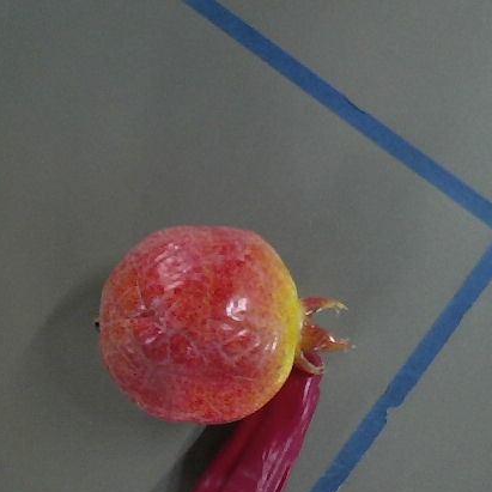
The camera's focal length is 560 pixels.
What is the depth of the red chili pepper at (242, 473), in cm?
23.9
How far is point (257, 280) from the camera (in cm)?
19.0
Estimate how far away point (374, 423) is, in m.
0.253
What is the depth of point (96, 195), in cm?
25.7
